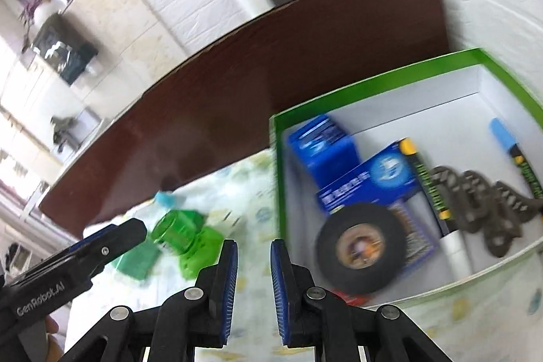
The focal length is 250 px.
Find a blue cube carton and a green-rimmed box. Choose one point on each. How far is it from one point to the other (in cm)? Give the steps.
Blue cube carton: at (321, 146), depth ≈ 21.8 cm
Green-rimmed box: at (281, 170), depth ≈ 22.7 cm
Offset in the image plane ≈ 4.2 cm
Depth offset = 22.7 - 21.8 = 0.9 cm
Straight-line distance = √(offset in the image plane² + depth offset²) = √(4.2² + 0.9²) = 4.3 cm
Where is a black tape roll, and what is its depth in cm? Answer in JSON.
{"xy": [359, 246], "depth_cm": 16.7}
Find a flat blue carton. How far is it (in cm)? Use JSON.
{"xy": [375, 174], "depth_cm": 21.2}
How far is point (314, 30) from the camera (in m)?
0.199
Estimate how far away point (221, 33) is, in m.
0.656
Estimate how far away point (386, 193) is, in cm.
19.5
